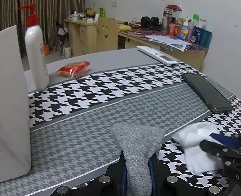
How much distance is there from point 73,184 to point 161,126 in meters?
0.16

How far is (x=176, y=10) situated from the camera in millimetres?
999

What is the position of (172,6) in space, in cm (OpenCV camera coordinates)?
(42.2, -84.8, 99.8)

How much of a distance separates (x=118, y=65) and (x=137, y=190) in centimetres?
36.6

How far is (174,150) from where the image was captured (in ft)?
0.58

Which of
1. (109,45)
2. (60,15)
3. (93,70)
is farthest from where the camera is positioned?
(60,15)

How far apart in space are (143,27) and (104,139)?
129.1 centimetres

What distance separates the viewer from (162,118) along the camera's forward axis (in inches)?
9.00

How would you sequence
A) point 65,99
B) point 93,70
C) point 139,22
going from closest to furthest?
point 65,99 → point 93,70 → point 139,22

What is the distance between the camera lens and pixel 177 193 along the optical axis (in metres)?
0.06

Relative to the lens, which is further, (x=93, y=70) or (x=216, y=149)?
(x=93, y=70)

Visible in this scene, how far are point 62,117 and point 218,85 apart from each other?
444 millimetres

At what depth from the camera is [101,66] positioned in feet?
1.29

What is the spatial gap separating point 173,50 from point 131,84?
0.49 metres

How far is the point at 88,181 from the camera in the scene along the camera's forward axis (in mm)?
138

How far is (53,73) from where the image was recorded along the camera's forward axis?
0.36 m

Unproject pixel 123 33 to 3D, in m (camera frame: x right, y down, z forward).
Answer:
(0.012, -0.456, 0.906)

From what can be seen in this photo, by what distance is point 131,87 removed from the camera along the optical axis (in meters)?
0.30

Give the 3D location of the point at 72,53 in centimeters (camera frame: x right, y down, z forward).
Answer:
(-93.2, -87.9, 251.6)

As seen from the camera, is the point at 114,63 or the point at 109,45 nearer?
the point at 114,63

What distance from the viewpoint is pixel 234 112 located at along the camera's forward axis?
25.6 centimetres

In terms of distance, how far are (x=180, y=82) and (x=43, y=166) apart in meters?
0.35

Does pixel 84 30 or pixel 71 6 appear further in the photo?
pixel 71 6
